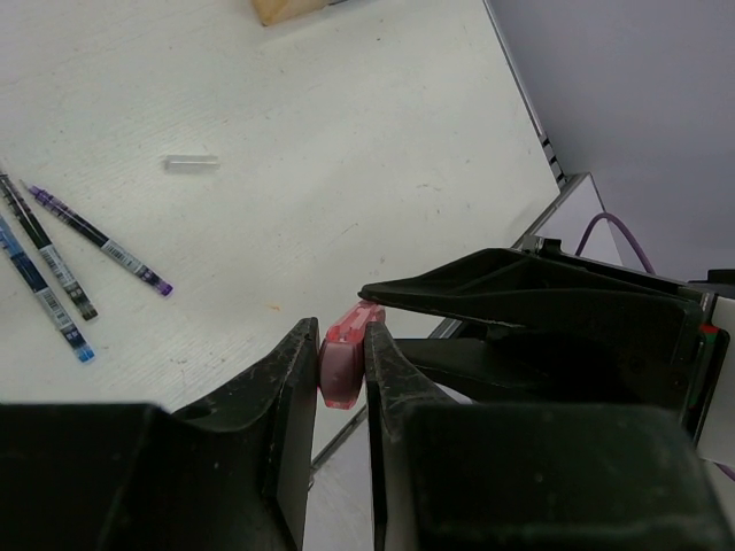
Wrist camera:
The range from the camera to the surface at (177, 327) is 36.1 centimetres.
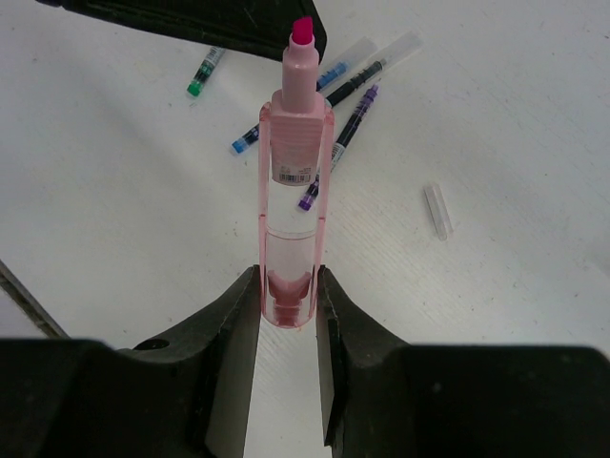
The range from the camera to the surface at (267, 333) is 29.5 centimetres.
